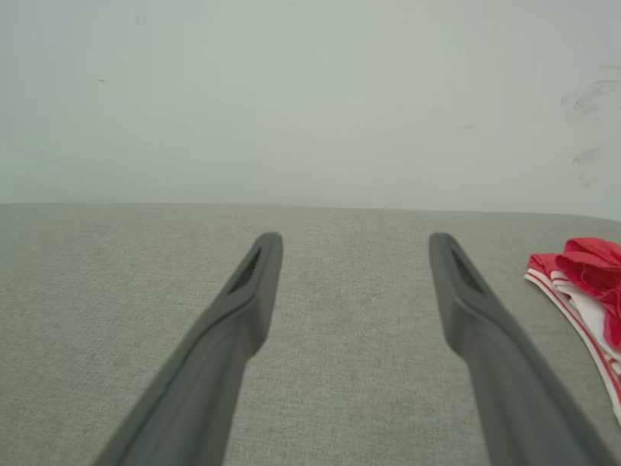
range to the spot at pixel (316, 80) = 62.3 centimetres
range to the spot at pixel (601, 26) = 49.5 centimetres
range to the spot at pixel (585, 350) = 25.1 centimetres
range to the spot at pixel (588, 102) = 54.2 centimetres
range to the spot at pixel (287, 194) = 72.9 centimetres
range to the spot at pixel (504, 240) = 39.3 centimetres
